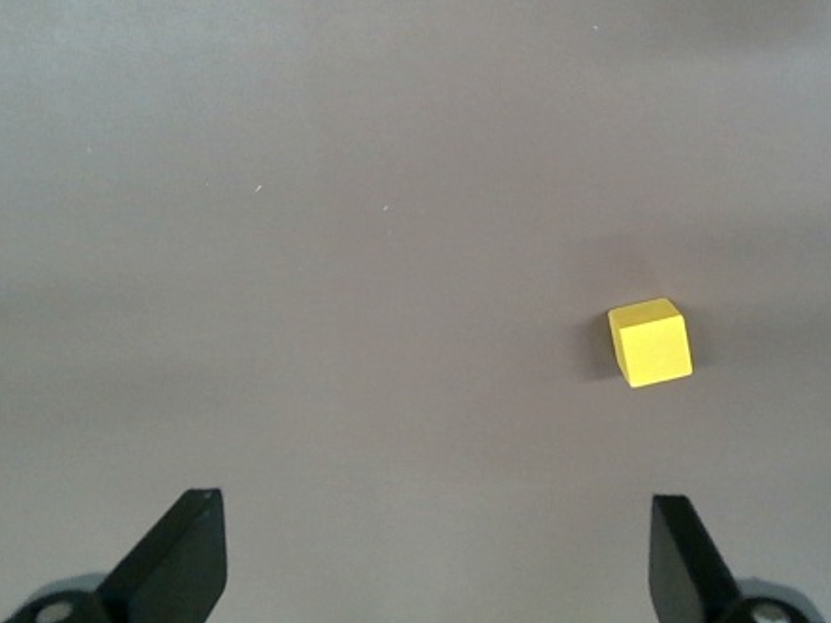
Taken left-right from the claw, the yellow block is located 0.135 metres to the right.
